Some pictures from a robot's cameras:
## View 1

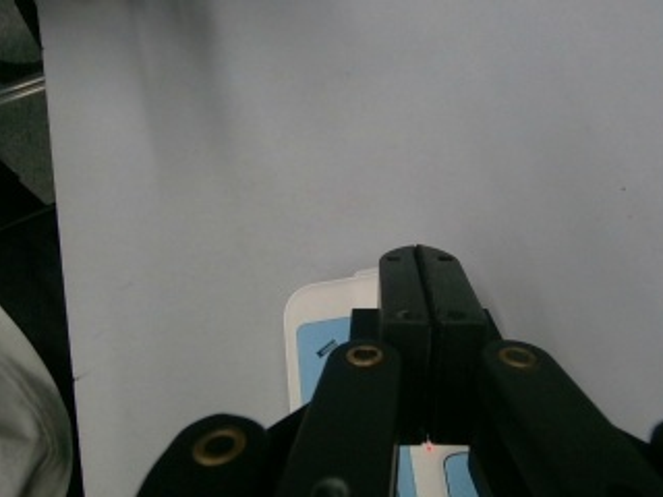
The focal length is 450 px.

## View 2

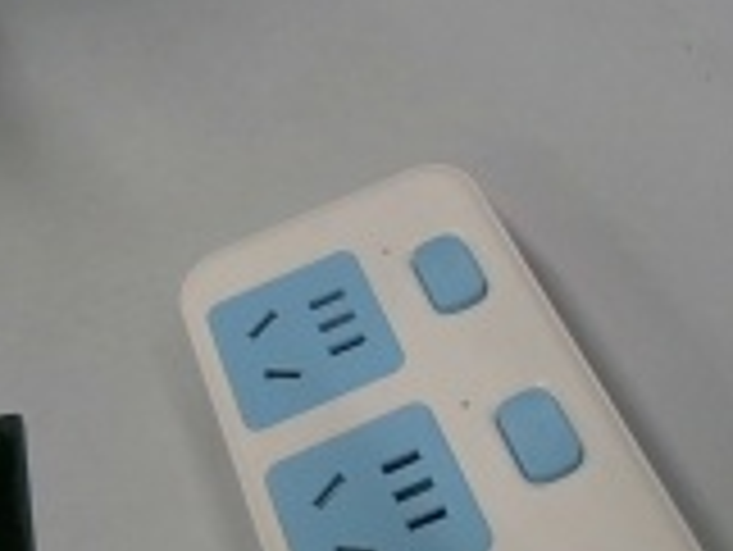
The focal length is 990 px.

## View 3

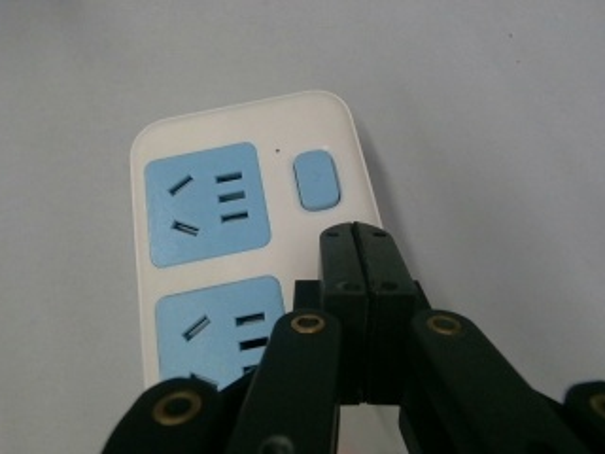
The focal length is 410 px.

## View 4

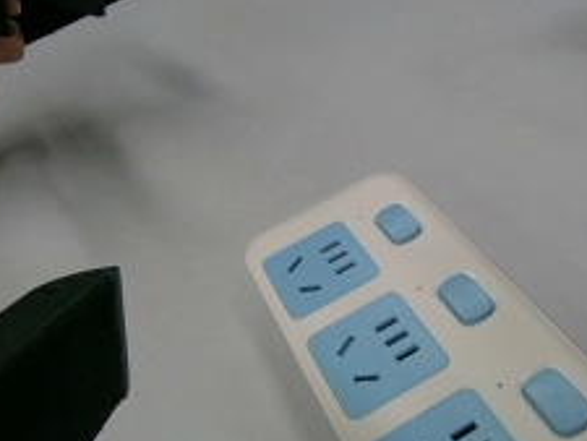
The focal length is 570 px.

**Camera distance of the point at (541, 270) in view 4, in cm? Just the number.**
20.5

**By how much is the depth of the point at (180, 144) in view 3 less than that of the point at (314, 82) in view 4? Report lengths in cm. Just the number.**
22.3

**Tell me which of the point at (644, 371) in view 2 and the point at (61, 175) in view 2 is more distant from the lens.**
point at (61, 175) in view 2

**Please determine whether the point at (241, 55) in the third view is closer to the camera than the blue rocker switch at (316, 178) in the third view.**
No

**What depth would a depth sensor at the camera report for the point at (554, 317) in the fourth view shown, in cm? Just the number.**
19.0

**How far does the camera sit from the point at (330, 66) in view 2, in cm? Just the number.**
29.6

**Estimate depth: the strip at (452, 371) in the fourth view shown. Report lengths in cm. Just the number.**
15.8

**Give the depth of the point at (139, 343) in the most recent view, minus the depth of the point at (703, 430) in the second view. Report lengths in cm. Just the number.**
4.0

